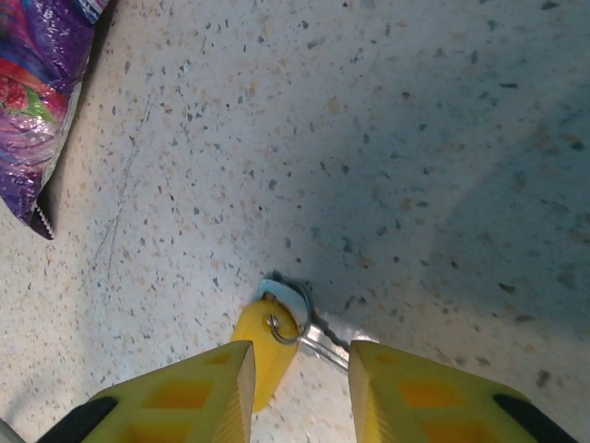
more remote of point (x=257, y=361) and the bench located at (x=415, y=139) - Point (x=257, y=361)
more remote of point (x=357, y=238) and point (x=456, y=41) - Point (x=357, y=238)
more remote of point (x=562, y=408) and point (x=297, y=356) - Point (x=297, y=356)
more remote of point (x=76, y=198) and the purple packet located at (x=42, y=101) - Point (x=76, y=198)
more remote of point (x=556, y=125) and the yellow-headed key located at (x=265, y=349) - The yellow-headed key located at (x=265, y=349)
